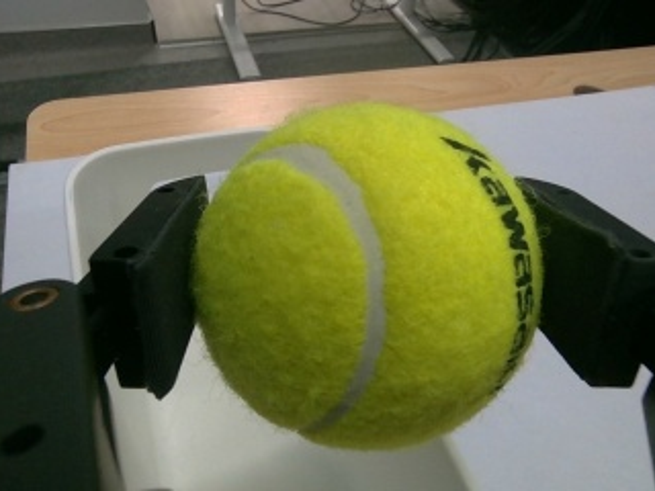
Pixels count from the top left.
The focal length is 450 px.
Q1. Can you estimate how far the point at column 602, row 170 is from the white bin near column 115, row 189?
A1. 37.3 cm.

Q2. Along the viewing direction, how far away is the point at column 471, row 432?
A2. 22.5 cm.

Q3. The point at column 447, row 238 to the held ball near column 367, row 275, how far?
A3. 1.4 cm.

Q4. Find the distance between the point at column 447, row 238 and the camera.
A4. 7.1 cm.

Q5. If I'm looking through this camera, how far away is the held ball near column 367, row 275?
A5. 7.1 cm.

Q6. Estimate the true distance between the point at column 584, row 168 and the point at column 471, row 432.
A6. 25.9 cm.

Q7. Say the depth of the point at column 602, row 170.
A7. 37.3 cm.

